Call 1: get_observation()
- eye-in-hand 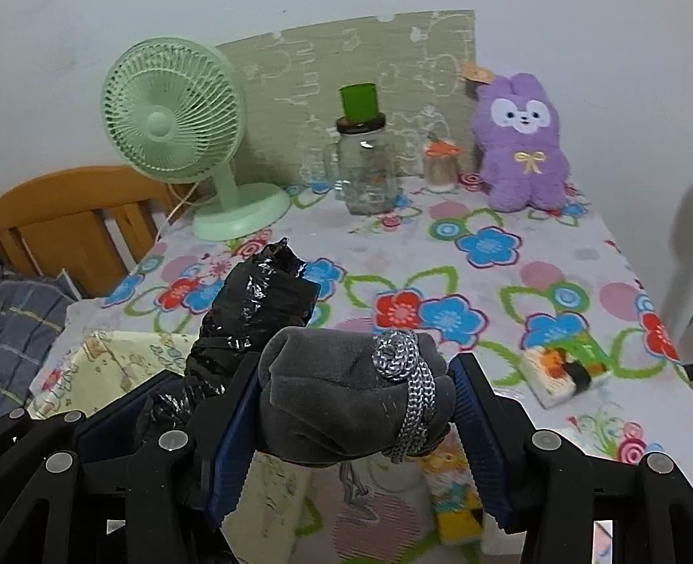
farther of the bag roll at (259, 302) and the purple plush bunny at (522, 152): The purple plush bunny.
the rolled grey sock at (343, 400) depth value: 10 cm.
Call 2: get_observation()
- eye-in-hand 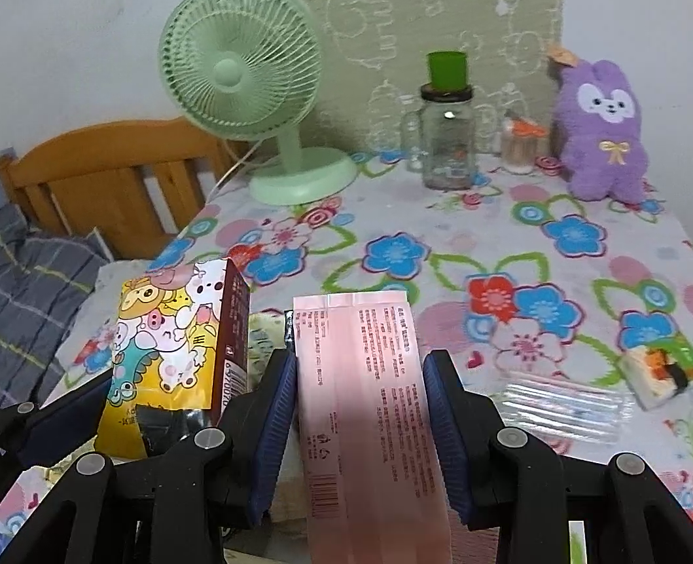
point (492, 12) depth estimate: 48 cm.
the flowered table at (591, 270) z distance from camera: 38 cm.
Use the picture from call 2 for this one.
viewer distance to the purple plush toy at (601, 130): 44 cm.
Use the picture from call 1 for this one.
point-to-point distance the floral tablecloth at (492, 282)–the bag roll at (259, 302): 35 cm.
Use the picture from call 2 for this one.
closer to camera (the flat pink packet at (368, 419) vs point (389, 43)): The flat pink packet at (368, 419).
